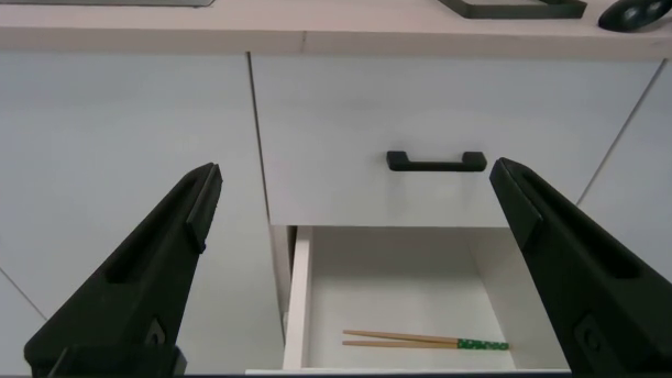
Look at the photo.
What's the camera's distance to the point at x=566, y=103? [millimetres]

353

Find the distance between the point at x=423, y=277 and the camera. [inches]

23.3

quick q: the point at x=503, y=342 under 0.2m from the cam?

No

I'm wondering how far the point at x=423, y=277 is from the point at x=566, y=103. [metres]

0.340

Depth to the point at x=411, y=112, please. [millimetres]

352

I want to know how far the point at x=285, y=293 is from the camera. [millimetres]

522

